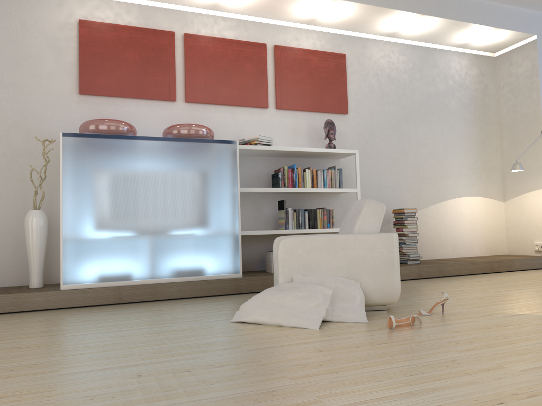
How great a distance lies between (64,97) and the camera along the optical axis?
15.9 ft

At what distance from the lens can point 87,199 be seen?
13.9 feet

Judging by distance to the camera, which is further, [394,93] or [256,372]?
[394,93]

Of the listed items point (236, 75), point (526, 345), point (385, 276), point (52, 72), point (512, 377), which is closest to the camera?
point (512, 377)

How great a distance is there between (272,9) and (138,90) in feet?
6.09

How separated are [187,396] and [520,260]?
5624 mm

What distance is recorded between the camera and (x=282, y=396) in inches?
69.0

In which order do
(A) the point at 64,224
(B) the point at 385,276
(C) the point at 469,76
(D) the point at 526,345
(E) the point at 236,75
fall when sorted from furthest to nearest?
(C) the point at 469,76 → (E) the point at 236,75 → (A) the point at 64,224 → (B) the point at 385,276 → (D) the point at 526,345

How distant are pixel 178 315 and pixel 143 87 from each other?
2719 millimetres

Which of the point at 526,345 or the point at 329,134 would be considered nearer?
the point at 526,345

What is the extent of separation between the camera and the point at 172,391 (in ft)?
6.05

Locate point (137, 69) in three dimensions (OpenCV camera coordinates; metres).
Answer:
(-1.45, -1.46, 5.11)

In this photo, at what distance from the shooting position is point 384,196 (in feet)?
20.5

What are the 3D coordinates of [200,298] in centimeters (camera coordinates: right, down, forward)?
(-67, 91, 448)

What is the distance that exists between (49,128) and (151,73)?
1.21 meters

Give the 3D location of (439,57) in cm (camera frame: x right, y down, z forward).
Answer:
(243, -210, 677)

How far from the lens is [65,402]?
1764 mm

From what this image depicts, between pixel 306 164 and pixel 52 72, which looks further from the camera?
pixel 306 164

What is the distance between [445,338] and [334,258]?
39.9 inches

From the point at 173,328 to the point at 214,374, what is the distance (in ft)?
3.70

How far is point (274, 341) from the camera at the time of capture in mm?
2629

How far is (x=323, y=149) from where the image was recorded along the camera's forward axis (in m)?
5.42

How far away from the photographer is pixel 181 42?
211 inches
